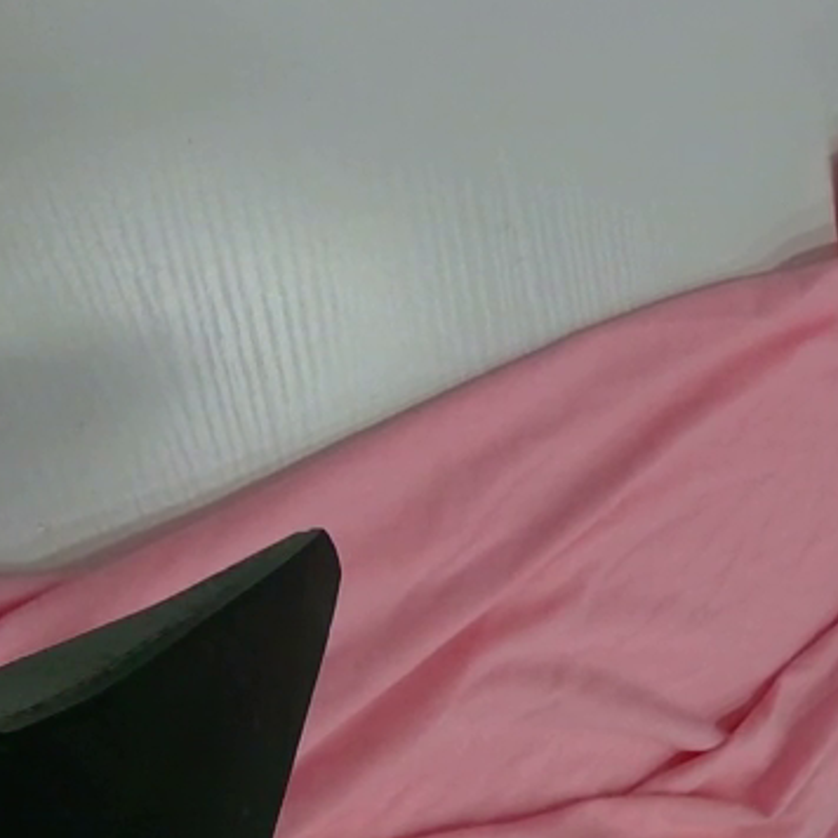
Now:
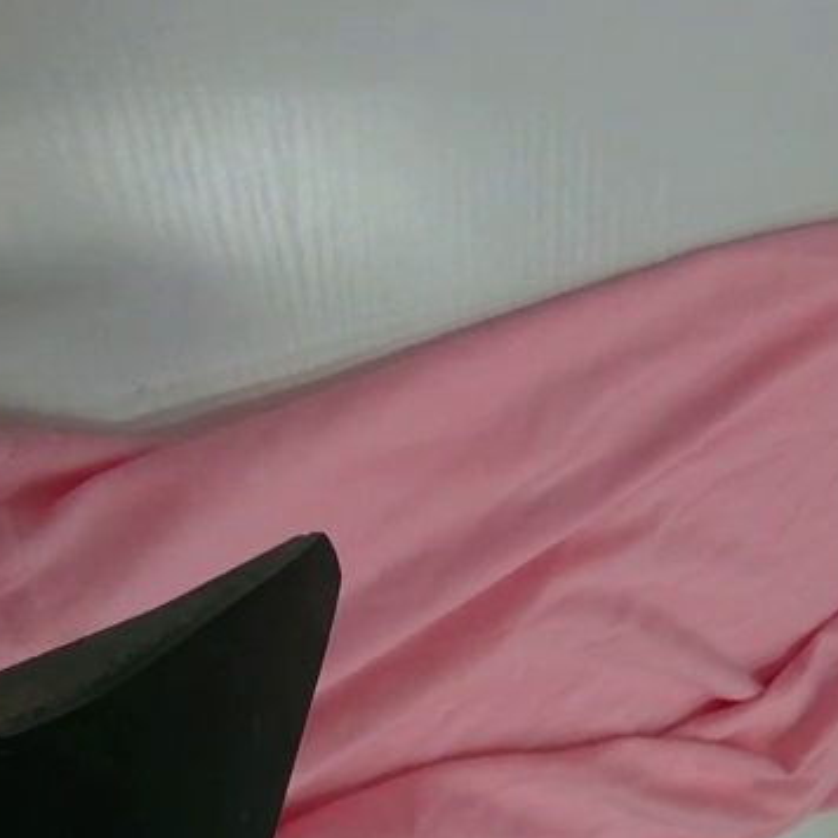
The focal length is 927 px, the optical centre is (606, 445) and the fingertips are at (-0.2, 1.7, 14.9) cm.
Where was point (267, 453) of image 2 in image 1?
[167, 576]
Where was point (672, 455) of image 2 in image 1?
[581, 523]
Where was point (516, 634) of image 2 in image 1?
[447, 712]
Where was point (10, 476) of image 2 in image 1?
out of view
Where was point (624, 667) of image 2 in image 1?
[574, 730]
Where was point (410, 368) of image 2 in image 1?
[303, 478]
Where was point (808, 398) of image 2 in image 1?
[720, 452]
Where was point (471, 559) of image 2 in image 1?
[390, 645]
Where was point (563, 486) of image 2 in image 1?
[473, 566]
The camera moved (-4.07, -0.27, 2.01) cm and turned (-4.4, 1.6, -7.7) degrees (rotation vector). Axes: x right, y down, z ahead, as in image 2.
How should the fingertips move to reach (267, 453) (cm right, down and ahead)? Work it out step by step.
Same point in image 1: (167, 576)
Lens distortion: small
Corrected for the turn = (167, 576) rotated by (4.4, -1.6, 7.7) degrees = (128, 444)
Shift in x = 128 - 267 = -139 px
Pixels from centre = 128 - 606 = -478 px
Depth = (focal length * move right - pixels from centre * move ahead) / shift = (927 * (-4.07) - (-478) * 2.01) / (-139) = (-3772.89 - (-960.78)) / (-139) = -2812.11 / (-139) = 20.2 cm
Right of the camera = (x - centre x) * depth / focal length = (267 - 606) * 20.2 / 927 = -7.4 cm
Down from the camera = (y - centre y) * depth / focal length = (453 - 445) * 20.2 / 927 = 0.2 cm
Offset = (right, down, depth) - fingertips = (-7.4, 0.2, 20.2) - (-0.2, 1.7, 14.9) = (-7.2, -1.5, 5.3) cm
Would the fingertips close on that exact spot? no
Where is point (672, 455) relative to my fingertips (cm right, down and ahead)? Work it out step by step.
Same point in image 1: (581, 523)
Lens distortion: small
Corrected for the turn = (581, 523) rotated by (4.4, -1.6, 7.7) degrees = (550, 446)
Shift in x = 550 - 672 = -122 px
Pixels from centre = 550 - 606 = -56 px
Depth = (focal length * move right - pixels from centre * move ahead) / shift = (927 * (-4.07) - (-56) * 2.01) / (-122) = (-3772.89 - (-112.56)) / (-122) = -3660.33 / (-122) = 30.0 cm
Right of the camera = (x - centre x) * depth / focal length = (672 - 606) * 30.0 / 927 = 2.1 cm
Down from the camera = (y - centre y) * depth / focal length = (455 - 445) * 30.0 / 927 = 0.3 cm
Offset = (right, down, depth) - fingertips = (2.1, 0.3, 30.0) - (-0.2, 1.7, 14.9) = (2.3, -1.4, 15.1) cm
Would the fingertips close on that exact spot? no
